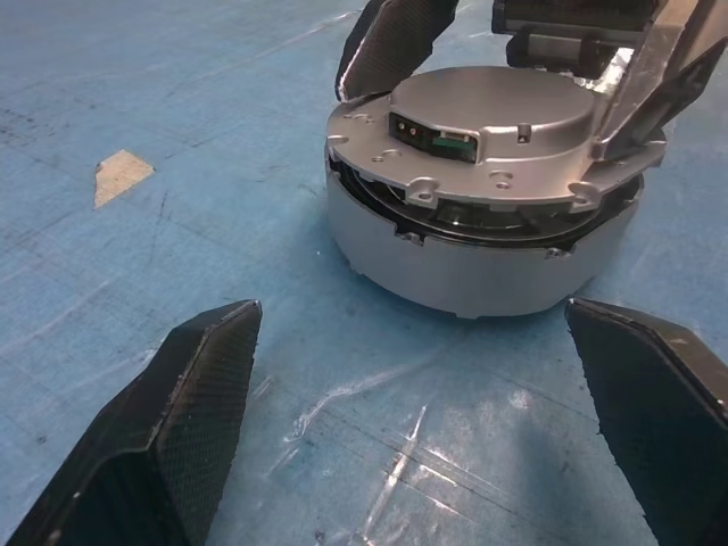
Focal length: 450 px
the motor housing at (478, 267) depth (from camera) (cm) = 10.9
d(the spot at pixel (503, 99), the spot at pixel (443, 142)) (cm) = 2.3
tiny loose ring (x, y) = not found
